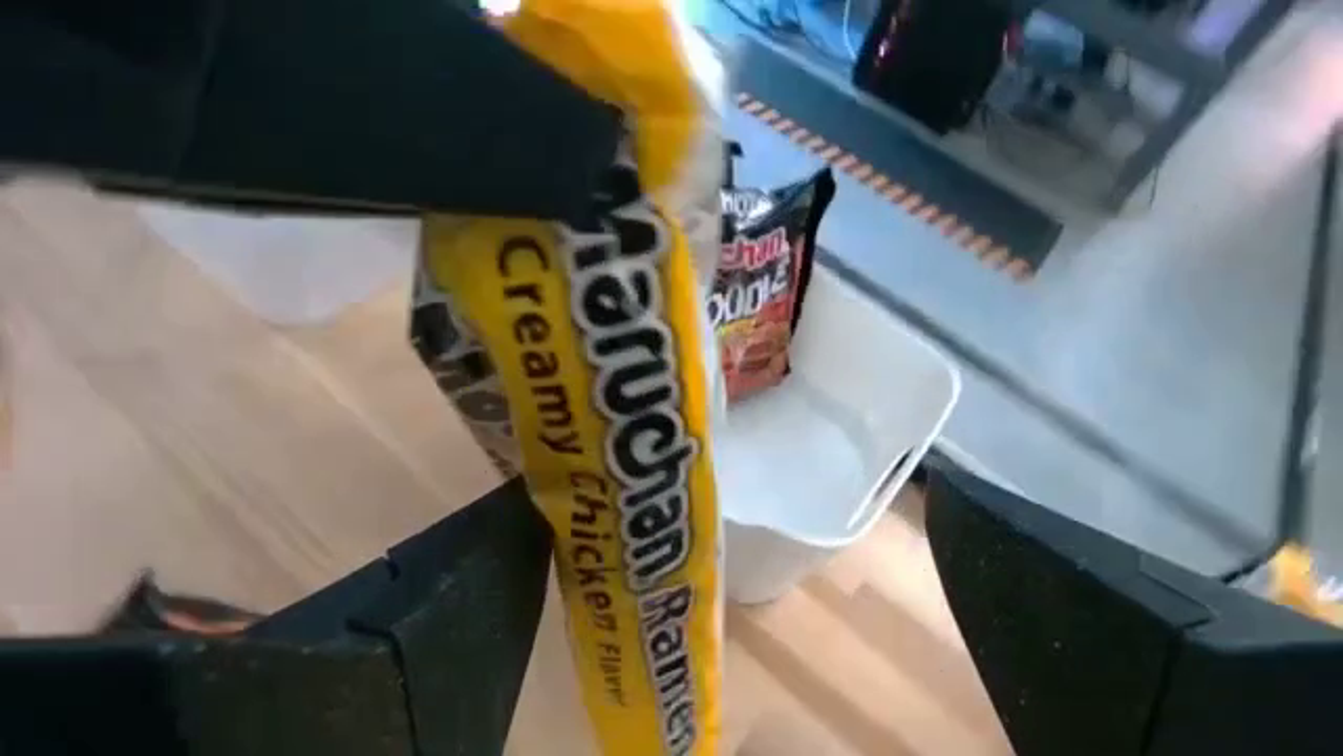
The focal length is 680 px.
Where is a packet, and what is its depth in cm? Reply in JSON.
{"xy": [561, 328], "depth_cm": 7.7}
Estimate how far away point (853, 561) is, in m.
0.34
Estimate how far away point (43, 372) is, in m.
0.30
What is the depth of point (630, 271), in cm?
7.7
